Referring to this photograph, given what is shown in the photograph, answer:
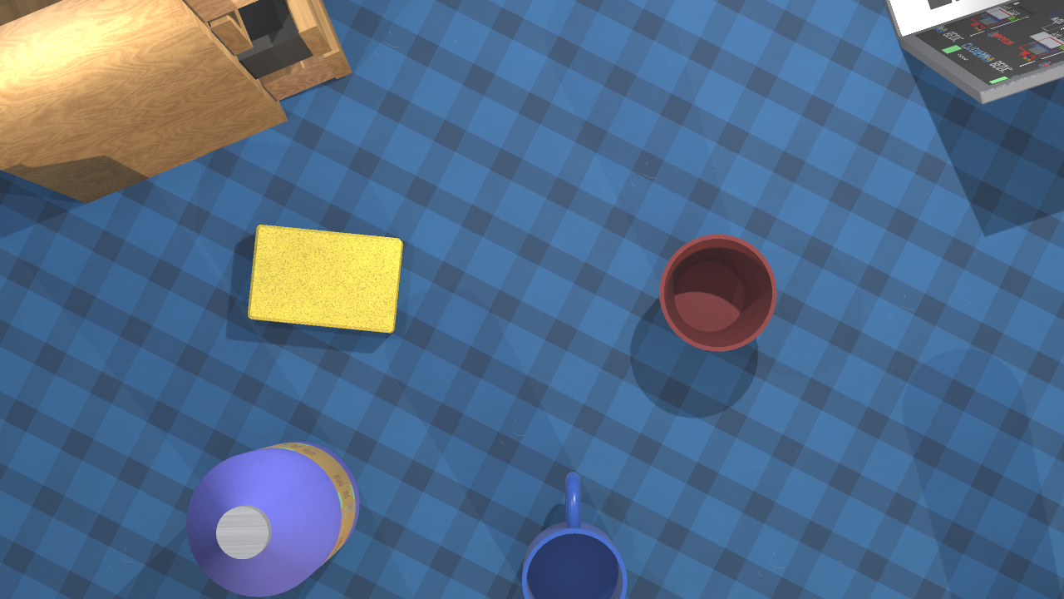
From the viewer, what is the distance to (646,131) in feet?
5.354

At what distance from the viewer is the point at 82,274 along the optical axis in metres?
1.628

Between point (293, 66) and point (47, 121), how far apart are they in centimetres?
28.4

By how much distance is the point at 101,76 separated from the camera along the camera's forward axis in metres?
1.220

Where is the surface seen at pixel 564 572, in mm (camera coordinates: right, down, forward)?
(23, 193, 1617)

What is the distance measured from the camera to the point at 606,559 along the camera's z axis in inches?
63.69

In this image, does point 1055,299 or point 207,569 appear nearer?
point 207,569

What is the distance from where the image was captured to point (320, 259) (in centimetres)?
159.9

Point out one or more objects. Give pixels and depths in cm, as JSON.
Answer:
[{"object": "cup", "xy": [717, 293], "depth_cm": 162.4}, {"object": "sponge", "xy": [325, 279], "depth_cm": 159.8}]

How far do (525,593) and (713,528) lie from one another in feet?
0.529

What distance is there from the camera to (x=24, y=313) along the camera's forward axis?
1.628 m

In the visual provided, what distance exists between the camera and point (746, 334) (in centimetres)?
156.2

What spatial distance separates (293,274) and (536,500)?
9.24 inches

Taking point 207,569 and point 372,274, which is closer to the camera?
point 207,569

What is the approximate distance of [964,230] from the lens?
1630 millimetres

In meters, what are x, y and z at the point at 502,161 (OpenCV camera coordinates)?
(-0.021, -0.098, 1.631)

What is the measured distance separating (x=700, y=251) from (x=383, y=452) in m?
0.266
